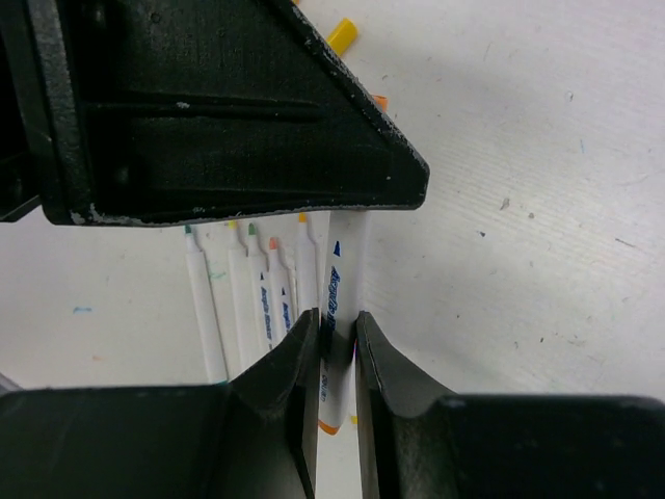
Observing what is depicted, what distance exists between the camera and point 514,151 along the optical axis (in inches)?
8.80

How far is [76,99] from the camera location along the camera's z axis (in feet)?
0.228

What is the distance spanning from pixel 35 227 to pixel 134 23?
0.982 ft

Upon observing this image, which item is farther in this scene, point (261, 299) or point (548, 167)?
point (261, 299)

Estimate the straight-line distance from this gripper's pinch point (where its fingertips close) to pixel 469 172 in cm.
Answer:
12.7

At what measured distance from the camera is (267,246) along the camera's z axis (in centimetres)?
25.9

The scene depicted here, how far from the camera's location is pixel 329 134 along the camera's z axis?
9.5 cm

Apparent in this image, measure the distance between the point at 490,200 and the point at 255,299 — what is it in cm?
15.3

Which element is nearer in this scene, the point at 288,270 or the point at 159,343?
the point at 288,270

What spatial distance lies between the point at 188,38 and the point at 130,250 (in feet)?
0.788

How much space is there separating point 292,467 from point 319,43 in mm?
81

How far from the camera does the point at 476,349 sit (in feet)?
0.758

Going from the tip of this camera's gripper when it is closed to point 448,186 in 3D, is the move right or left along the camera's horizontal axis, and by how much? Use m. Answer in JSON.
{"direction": "right", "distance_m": 0.063}

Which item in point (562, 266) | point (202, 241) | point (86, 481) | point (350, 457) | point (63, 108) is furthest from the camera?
point (202, 241)

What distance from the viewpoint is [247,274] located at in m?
0.260

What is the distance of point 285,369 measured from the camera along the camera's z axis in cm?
9.2

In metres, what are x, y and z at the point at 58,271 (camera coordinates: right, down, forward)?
(-0.210, 0.012, 0.301)

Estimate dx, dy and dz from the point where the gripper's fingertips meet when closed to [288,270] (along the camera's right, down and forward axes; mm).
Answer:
(-32, -9, 107)

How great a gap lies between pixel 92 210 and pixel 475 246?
0.196m

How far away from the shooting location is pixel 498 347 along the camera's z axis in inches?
8.99

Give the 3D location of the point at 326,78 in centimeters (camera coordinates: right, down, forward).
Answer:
(-0.3, -3.9, 9.1)

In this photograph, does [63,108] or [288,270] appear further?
[288,270]

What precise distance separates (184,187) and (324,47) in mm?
43

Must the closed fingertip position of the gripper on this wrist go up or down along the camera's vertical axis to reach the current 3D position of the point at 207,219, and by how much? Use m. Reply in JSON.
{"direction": "up", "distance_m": 0.026}

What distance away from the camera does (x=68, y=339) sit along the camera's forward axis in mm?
300

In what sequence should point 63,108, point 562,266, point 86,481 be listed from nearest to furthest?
point 86,481 → point 63,108 → point 562,266

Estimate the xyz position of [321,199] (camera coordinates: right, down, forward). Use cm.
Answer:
(-0.5, -1.4, 10.1)
